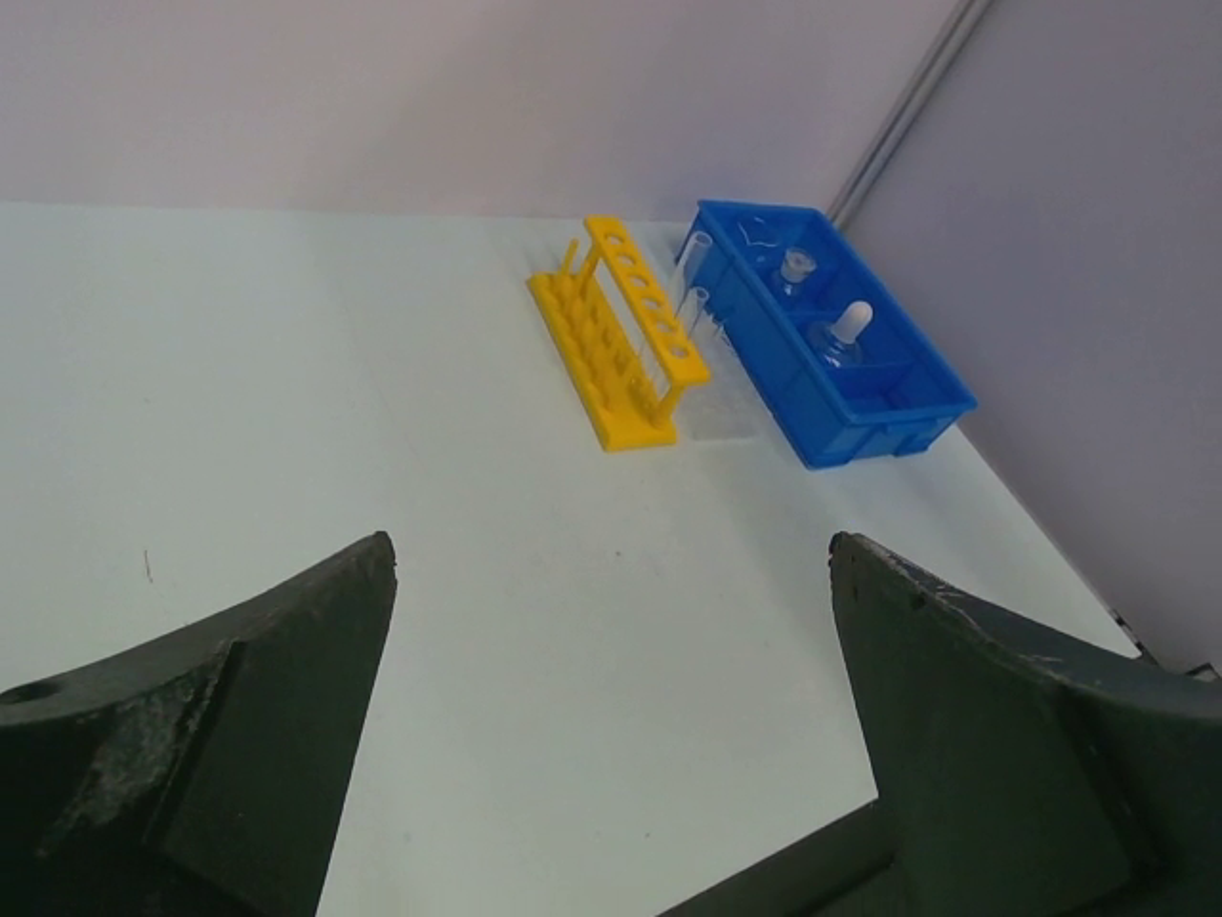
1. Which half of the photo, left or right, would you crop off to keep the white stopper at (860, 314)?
left
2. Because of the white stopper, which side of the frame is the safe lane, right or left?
left
